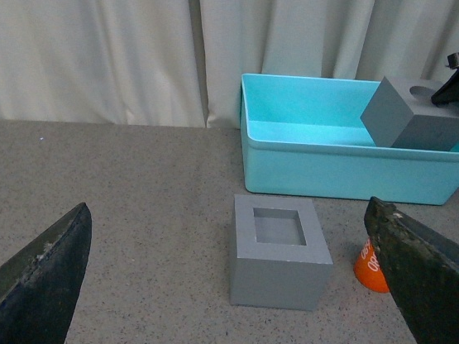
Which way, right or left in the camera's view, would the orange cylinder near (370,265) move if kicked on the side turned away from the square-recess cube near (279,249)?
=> Left.
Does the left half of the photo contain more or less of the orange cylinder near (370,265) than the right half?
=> Less.
